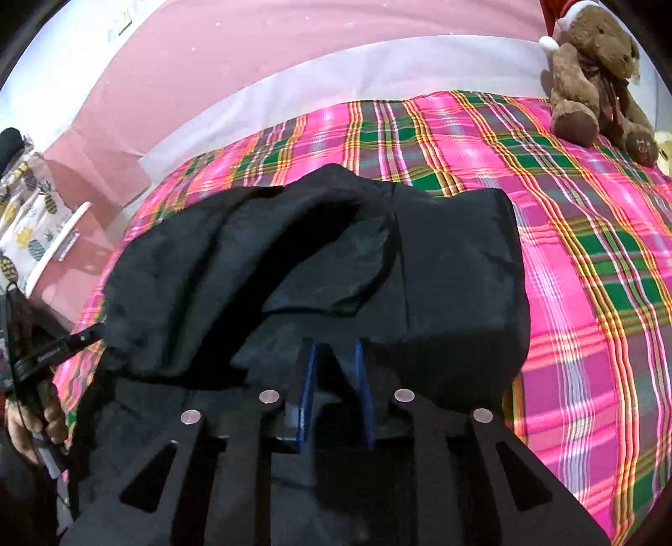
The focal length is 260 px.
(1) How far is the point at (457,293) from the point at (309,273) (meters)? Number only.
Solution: 0.085
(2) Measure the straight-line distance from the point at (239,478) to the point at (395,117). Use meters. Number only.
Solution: 0.606
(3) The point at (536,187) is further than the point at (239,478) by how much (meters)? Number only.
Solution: 0.211
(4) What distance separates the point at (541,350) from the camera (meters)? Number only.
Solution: 0.149
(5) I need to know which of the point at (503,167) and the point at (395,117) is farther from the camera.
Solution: point at (395,117)
